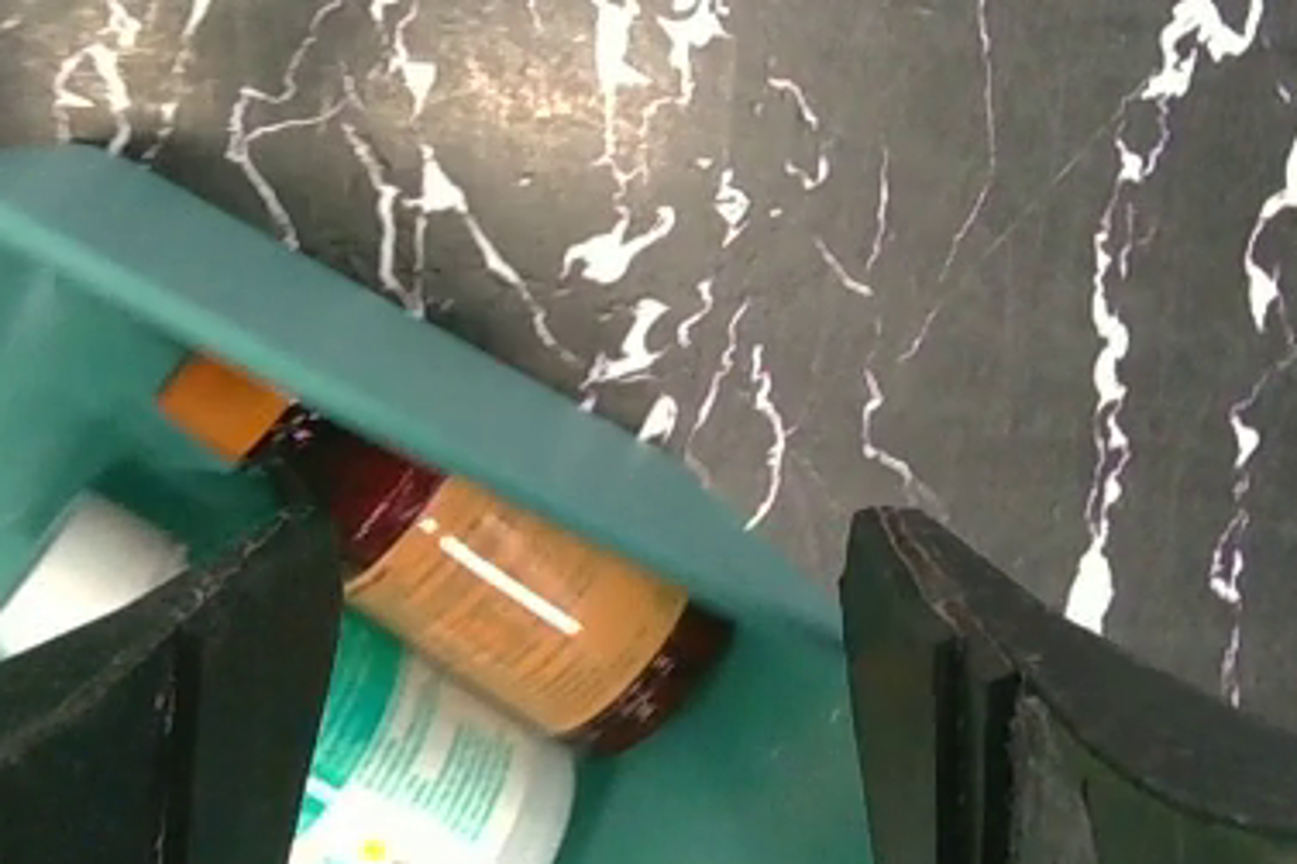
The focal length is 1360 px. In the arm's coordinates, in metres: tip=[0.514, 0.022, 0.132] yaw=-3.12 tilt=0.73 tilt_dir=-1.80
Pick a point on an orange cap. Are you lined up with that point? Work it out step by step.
Orange cap: at (215, 401)
Going straight down, the gripper lands at: (554, 477)
Offset right in the picture: about -0.045 m
Offset up in the picture: about 0.001 m
Picture right, in the arm's axes = (cos(yaw), sin(yaw)) = (cos(-3.12), sin(-3.12)) = (-1.000, -0.022)
Picture up, in the arm's axes = (-sin(yaw), cos(yaw)) = (0.022, -1.000)
Move = offset right * picture right + offset up * picture up = -0.045 * (-1.000, -0.022) + 0.001 * (0.022, -1.000) = (0.045, 0.000) m
Target = tip + move = (0.514, 0.022) + (0.045, 0.000) = (0.559, 0.022) m
Distance to move = sqrt(0.045^2 + 0.000^2) = 0.045 m
Lined up (within 0.02 m)? 0.045 >= 0.02, so no
